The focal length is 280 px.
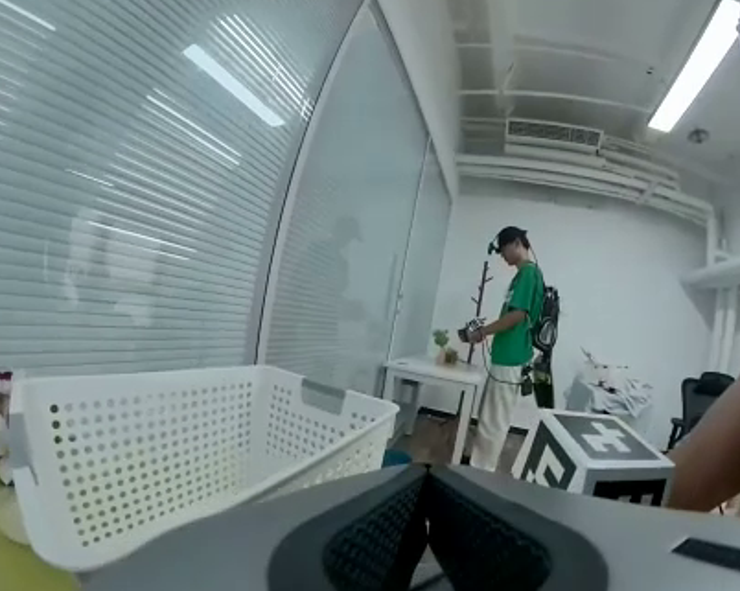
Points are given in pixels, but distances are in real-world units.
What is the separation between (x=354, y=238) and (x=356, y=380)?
0.71 m

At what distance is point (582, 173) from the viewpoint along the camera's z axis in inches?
81.25

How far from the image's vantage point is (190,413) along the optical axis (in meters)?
0.34

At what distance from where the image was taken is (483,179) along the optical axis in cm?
288.7

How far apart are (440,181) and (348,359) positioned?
1.75m

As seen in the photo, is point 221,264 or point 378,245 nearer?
point 221,264

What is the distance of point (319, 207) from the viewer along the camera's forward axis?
0.99 meters

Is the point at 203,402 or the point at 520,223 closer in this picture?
the point at 203,402

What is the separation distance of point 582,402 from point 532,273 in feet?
5.06

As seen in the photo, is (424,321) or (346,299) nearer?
(346,299)

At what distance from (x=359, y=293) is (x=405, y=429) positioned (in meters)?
1.38

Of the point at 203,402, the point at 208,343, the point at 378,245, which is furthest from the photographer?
the point at 378,245

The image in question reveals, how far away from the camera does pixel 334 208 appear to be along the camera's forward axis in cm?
106.6

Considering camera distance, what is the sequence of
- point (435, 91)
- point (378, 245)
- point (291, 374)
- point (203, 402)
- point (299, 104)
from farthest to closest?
point (435, 91)
point (378, 245)
point (299, 104)
point (291, 374)
point (203, 402)

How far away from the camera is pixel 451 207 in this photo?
2877mm

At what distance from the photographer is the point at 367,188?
4.105ft

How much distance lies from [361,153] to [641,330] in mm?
3094

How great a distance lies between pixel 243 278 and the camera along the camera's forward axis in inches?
30.35

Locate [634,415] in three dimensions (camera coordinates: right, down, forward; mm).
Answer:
(2121, 948, 1490)

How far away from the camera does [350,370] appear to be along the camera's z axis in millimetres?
1350

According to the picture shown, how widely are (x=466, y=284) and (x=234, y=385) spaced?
104.23 inches

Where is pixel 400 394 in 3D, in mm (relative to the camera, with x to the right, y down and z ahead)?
(203, 709, 1885)

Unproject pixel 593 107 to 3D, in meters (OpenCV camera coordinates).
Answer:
(2.029, -1.919, 1.899)
